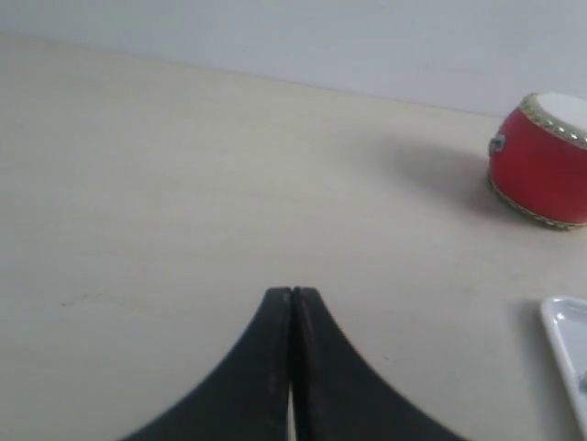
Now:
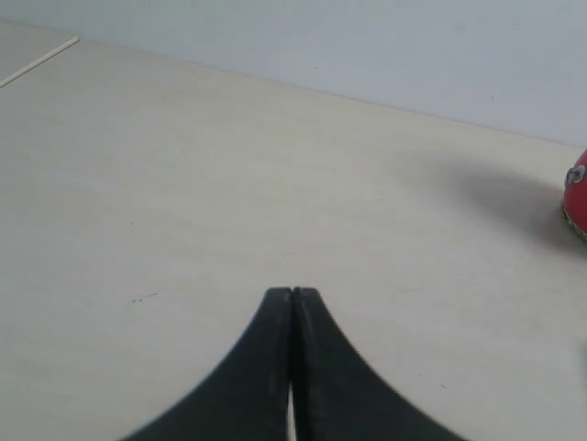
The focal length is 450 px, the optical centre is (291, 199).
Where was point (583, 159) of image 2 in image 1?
[503, 128]
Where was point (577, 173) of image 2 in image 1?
[498, 142]
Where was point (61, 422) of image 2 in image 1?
out of view
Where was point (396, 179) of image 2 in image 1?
[332, 162]
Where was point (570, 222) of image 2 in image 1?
[495, 190]
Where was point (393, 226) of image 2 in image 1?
[331, 209]
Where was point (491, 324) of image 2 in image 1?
[429, 295]
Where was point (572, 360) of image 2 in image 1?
[506, 320]
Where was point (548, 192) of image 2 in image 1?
[473, 162]
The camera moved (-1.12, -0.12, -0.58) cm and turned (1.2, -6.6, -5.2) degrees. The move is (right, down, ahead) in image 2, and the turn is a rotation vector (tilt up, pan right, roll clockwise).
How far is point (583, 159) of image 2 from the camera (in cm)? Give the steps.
Match in image 1: (503, 128)
Lens distortion: small
With the camera's turn undone = (503, 128) rotated by (-1.2, 6.6, 5.2) degrees = (575, 156)
Shift in x = 575 − 583 = -8 px, too small to triangulate
Depth by eye ≈ 46.9 cm
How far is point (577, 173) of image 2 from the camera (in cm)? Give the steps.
Match in image 1: (498, 142)
Lens distortion: small
With the camera's turn undone = (498, 142) rotated by (-1.2, 6.6, 5.2) degrees = (568, 171)
Shift in x = 568 − 577 = -9 px, too small to triangulate
Depth by eye ≈ 46.5 cm
